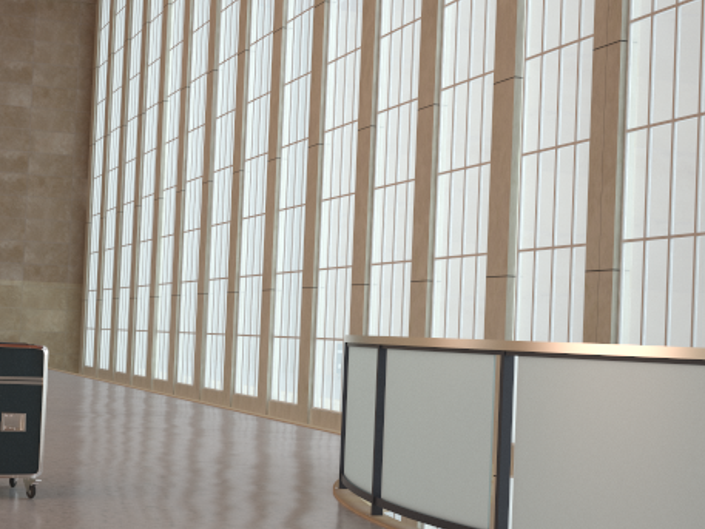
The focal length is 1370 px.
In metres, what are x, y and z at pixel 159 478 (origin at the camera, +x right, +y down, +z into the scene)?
(-2.26, 2.51, 15.86)

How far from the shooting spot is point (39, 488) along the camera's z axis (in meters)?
14.4

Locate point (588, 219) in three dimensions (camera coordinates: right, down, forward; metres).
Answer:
(3.70, -0.70, 21.53)

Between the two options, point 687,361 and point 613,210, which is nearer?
point 687,361

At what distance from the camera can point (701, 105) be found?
19.2 metres

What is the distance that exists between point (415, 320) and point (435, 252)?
145 cm

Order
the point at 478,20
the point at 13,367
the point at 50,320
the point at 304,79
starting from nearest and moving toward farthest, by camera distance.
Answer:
the point at 13,367 < the point at 478,20 < the point at 304,79 < the point at 50,320

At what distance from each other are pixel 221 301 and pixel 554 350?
3093 centimetres

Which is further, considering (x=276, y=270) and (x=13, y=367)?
(x=276, y=270)

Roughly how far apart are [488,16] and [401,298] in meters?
6.25

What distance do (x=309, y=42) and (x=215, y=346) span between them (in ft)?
35.6

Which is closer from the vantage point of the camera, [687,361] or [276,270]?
[687,361]

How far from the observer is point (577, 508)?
33.8 ft

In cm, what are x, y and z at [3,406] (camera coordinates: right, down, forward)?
(-345, 141, 1341)

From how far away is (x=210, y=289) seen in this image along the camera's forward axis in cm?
4214

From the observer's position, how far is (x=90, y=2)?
2434 inches

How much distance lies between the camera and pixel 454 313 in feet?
85.7

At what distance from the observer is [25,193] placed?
60.6 m

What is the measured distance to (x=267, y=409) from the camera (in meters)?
35.9

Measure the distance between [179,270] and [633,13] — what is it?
2671 cm

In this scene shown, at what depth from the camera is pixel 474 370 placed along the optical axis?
11467mm

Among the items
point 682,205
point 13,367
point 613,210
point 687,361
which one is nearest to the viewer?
point 687,361

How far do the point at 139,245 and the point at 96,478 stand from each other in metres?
36.5
